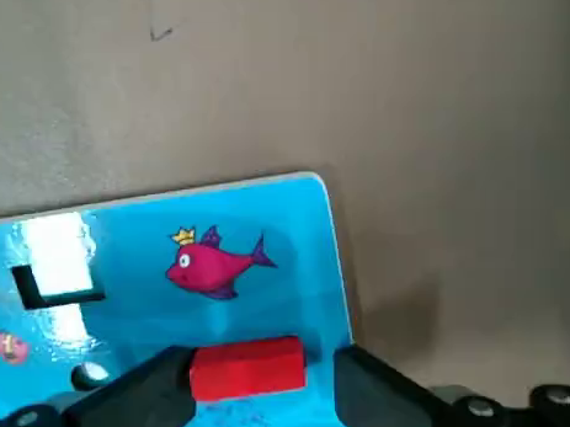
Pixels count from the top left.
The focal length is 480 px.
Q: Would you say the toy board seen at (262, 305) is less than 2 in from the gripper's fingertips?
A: Yes.
